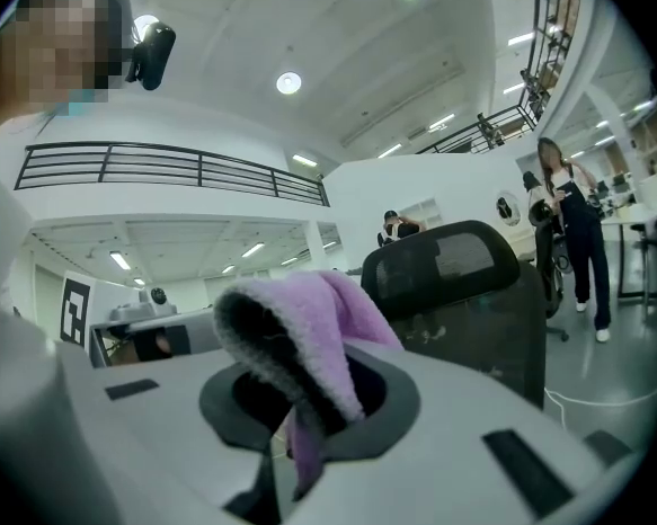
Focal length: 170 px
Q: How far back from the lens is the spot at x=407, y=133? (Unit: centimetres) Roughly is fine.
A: 555 centimetres
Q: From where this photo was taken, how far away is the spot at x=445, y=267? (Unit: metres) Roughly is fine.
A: 0.30 metres
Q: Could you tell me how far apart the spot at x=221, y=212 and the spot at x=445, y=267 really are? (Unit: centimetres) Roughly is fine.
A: 260 centimetres
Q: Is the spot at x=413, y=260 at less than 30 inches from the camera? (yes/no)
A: Yes
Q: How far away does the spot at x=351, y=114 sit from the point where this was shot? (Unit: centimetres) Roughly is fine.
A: 454 centimetres
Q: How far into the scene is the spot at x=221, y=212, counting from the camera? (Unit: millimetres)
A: 2095 millimetres
